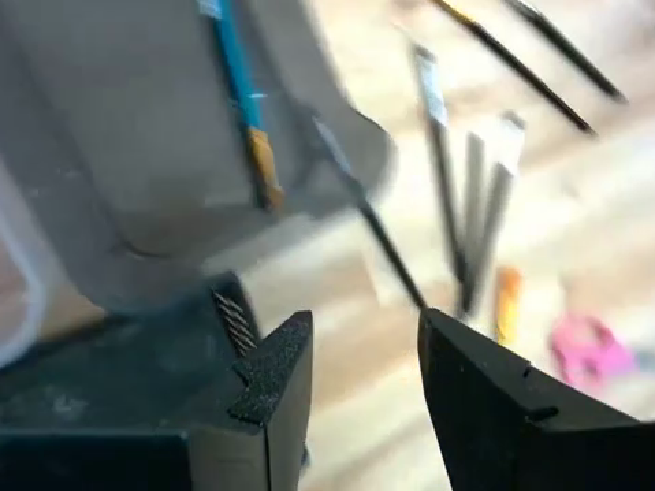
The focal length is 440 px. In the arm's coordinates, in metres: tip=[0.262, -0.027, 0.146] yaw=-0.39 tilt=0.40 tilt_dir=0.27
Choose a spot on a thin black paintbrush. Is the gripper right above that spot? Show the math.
Thin black paintbrush: at (613, 90)
Where the gripper would land: (258, 254)
Gap right in the image: about 0.270 m
Gap up in the image: about 0.114 m
Image right, in the arm's axes = (cos(yaw), sin(yaw)) = (cos(-0.39), sin(-0.39)) = (0.925, -0.380)
Image up, in the arm's axes = (-sin(yaw), cos(yaw)) = (0.380, 0.925)
Move = gap right * image right + gap up * image up = 0.270 * (0.925, -0.380) + 0.114 * (0.380, 0.925) = (0.293, 0.003) m
New position = tip + move = (0.262, -0.027) + (0.293, 0.003) = (0.555, -0.024) m
Length of the move = sqrt(0.293^2 + 0.003^2) = 0.293 m
Lined up (within 0.02 m)? 0.293 >= 0.02, so no
